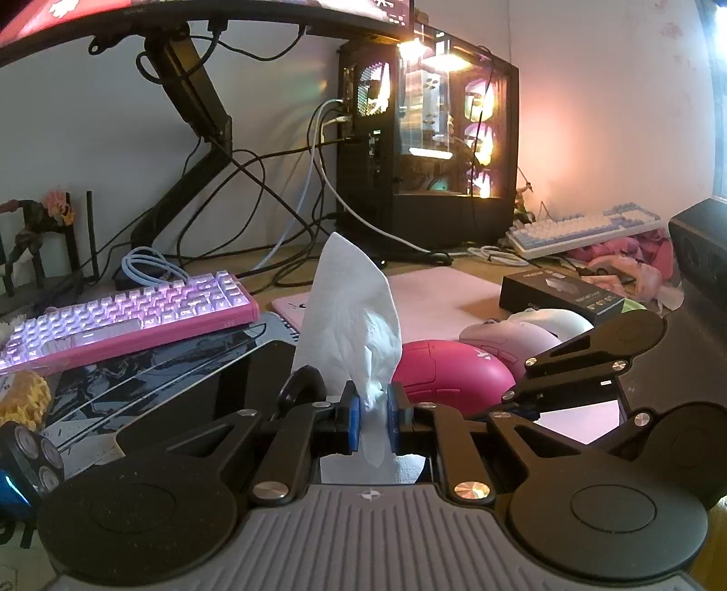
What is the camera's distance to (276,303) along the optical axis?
1.270 ft

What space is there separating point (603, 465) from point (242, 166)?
61.4cm

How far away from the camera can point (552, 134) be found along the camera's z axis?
0.798m

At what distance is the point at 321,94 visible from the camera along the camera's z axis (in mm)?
591

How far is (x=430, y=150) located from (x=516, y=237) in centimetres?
26.1

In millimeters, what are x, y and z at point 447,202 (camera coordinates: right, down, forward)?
(140, -208, 610)

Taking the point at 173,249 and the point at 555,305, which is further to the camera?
the point at 173,249

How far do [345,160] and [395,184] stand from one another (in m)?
0.160

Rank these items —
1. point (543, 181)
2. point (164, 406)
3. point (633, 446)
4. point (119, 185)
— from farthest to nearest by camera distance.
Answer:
point (543, 181)
point (119, 185)
point (164, 406)
point (633, 446)

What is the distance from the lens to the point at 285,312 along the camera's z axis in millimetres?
363

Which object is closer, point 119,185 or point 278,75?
point 119,185

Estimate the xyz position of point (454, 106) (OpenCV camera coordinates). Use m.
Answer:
(0.180, -0.458, 0.640)

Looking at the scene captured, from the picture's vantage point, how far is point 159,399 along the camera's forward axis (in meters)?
0.212

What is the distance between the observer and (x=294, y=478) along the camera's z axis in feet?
0.208

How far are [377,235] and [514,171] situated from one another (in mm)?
405

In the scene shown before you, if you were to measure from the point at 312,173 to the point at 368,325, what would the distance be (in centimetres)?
57.9

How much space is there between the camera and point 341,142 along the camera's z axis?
63.2cm

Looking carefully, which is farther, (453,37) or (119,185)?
(453,37)

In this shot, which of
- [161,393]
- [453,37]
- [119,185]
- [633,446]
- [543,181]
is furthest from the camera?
[543,181]

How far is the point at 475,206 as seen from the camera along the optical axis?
2.151 feet

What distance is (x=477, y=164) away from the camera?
706 mm

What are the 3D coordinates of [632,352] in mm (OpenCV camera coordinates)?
(128, 20, 131)

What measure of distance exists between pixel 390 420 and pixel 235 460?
0.067 meters
